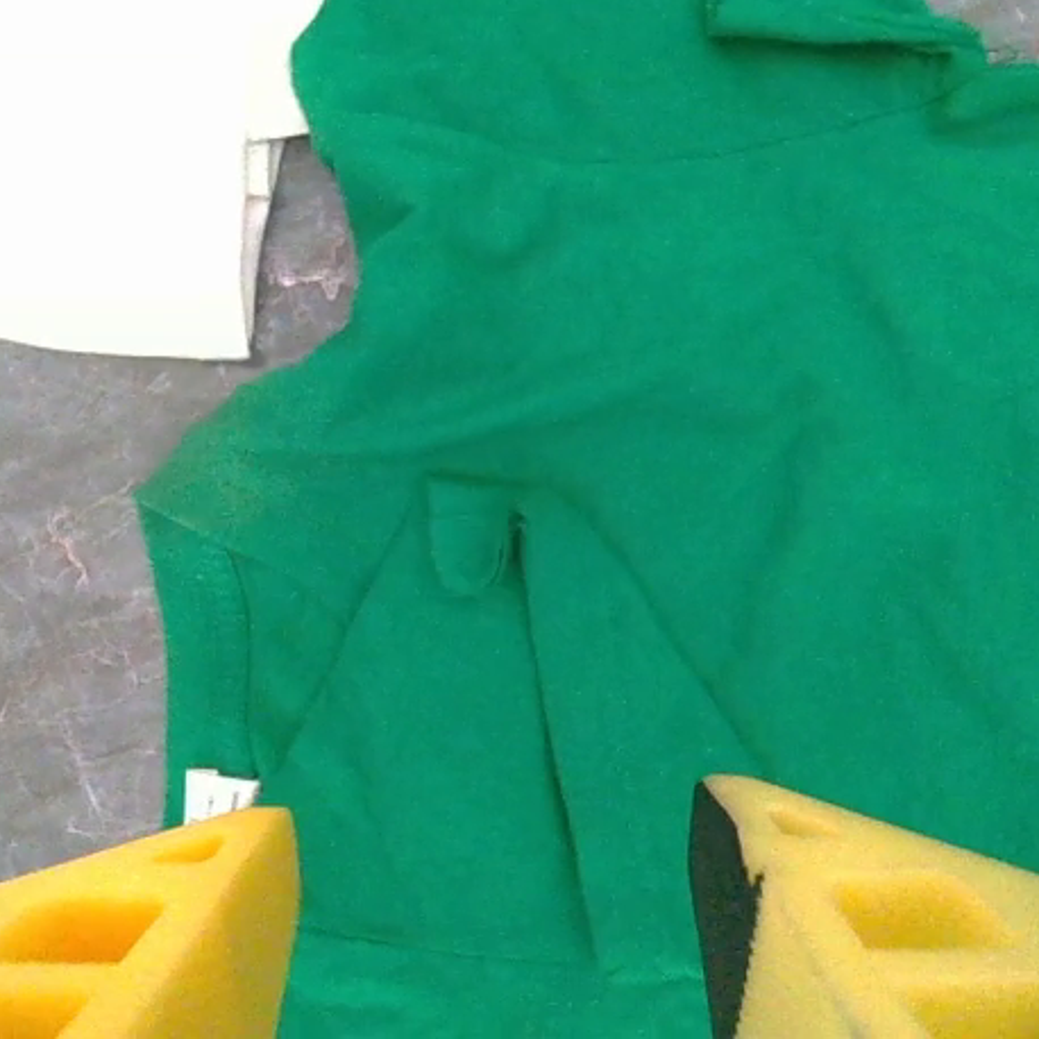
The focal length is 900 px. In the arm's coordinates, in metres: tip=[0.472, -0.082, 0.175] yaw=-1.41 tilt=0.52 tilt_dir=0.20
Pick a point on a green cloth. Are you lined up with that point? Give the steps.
Green cloth: pixel (754, 427)
Where the gripper would land: (509, 660)
Offset right in the image ≈ 0.069 m
Offset up in the image ≈ 0.063 m
Image right, in the arm's axes = (cos(yaw), sin(yaw)) = (cos(-1.41), sin(-1.41)) = (0.160, -0.987)
Image up, in the arm's axes = (-sin(yaw), cos(yaw)) = (0.987, 0.160)
Move = offset right * image right + offset up * image up = 0.069 * (0.160, -0.987) + 0.063 * (0.987, 0.160) = (0.073, -0.058) m
Goal = tip + move = (0.472, -0.082) + (0.073, -0.058) = (0.545, -0.140) m
Distance to move = sqrt(0.073^2 + (-0.058)^2) = 0.093 m
Lined up (within 0.02 m)? 0.093 >= 0.02, so no
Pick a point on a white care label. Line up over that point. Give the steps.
White care label: pixel (214, 795)
Where the gripper would land: (509, 660)
Offset right in the image ≈ -0.084 m
Offset up in the image ≈ -0.037 m
Image right, in the arm's axes = (cos(yaw), sin(yaw)) = (cos(-1.41), sin(-1.41)) = (0.160, -0.987)
Image up, in the arm's axes = (-sin(yaw), cos(yaw)) = (0.987, 0.160)
Move = offset right * image right + offset up * image up = -0.084 * (0.160, -0.987) + (-0.037) * (0.987, 0.160) = (-0.050, 0.077) m
Goal = tip + move = (0.472, -0.082) + (-0.050, 0.077) = (0.422, -0.005) m
Distance to move = sqrt((-0.050)^2 + 0.077^2) = 0.092 m
Already lined up (within 0.02 m)? 0.092 >= 0.02, so no
